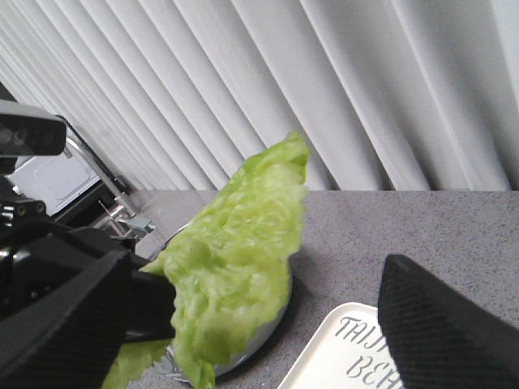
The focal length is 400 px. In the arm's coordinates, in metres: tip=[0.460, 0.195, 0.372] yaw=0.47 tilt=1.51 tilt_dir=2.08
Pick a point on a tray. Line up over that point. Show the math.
Tray: pixel (346, 356)
Spot straight below the gripper: below the picture
Error right in the picture ≈ -0.077 m
Error up in the picture ≈ 0.244 m
Picture right, in the arm's axes = (cos(yaw), sin(yaw)) = (cos(0.47), sin(0.47)) = (0.892, 0.453)
Picture up, in the arm's axes = (-sin(yaw), cos(yaw)) = (-0.453, 0.892)
Move = error right * picture right + error up * picture up = -0.077 * (0.892, 0.453) + 0.244 * (-0.453, 0.892) = (-0.179, 0.183) m
New position = tip + move = (0.460, 0.195) + (-0.179, 0.183) = (0.281, 0.378) m
Distance to move = sqrt((-0.179)^2 + 0.183^2) = 0.256 m
Lined up before moving (within 0.02 m)? 0.256 >= 0.02, so no
